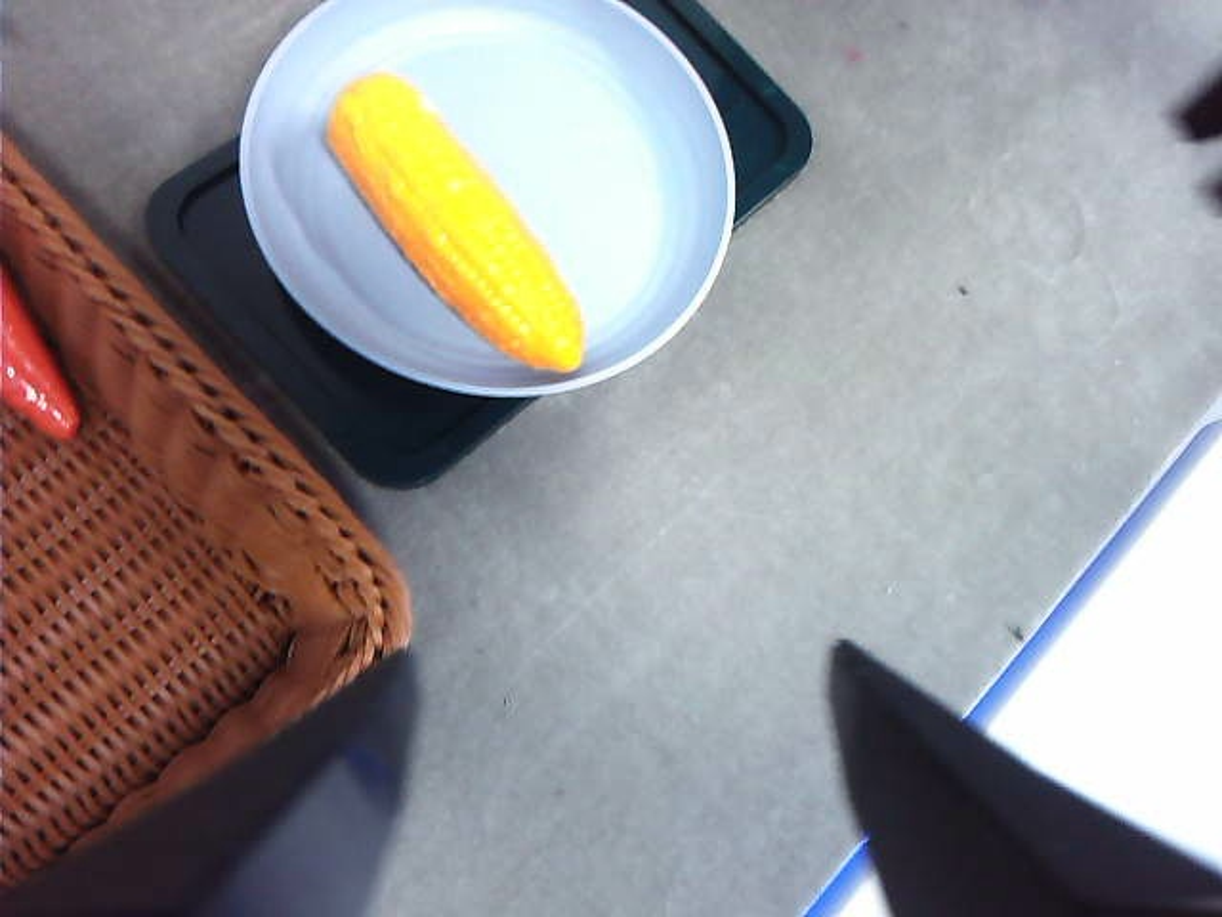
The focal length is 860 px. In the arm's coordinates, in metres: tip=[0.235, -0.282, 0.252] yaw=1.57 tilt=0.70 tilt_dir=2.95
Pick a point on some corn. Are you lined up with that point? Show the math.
Corn: pixel (426, 190)
Where the gripper would land if lowered vertically: (539, 724)
Gap right in the image ≈ -0.052 m
Gap up in the image ≈ 0.200 m
Image right, in the arm's axes = (cos(yaw), sin(yaw)) = (cos(1.57), sin(1.57)) = (0.001, 1.000)
Image up, in the arm's axes = (-sin(yaw), cos(yaw)) = (-1.000, 0.001)
Move = gap right × image right + gap up × image up = -0.052 × (0.001, 1.000) + 0.200 × (-1.000, 0.001) = (-0.200, -0.052) m
New position = tip + move = (0.235, -0.282) + (-0.200, -0.052) = (0.035, -0.334) m
Distance to move = √((-0.200)² + (-0.052)²) = 0.207 m
Lined up (within 0.02 m)? 0.207 ≥ 0.02, so no
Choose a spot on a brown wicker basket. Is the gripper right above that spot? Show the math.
Brown wicker basket: pixel (197, 591)
Where the gripper would land if lowered vertically: (539, 724)
Gap right in the image ≈ -0.127 m
Gap up in the image ≈ 0.048 m
Image right, in the arm's axes = (cos(yaw), sin(yaw)) = (cos(1.57), sin(1.57)) = (0.001, 1.000)
Image up, in the arm's axes = (-sin(yaw), cos(yaw)) = (-1.000, 0.001)
Move = gap right × image right + gap up × image up = -0.127 × (0.001, 1.000) + 0.048 × (-1.000, 0.001) = (-0.048, -0.127) m
New position = tip + move = (0.235, -0.282) + (-0.048, -0.127) = (0.187, -0.409) m
Distance to move = √((-0.048)² + (-0.127)²) = 0.136 m
Lined up (within 0.02 m)? 0.136 ≥ 0.02, so no
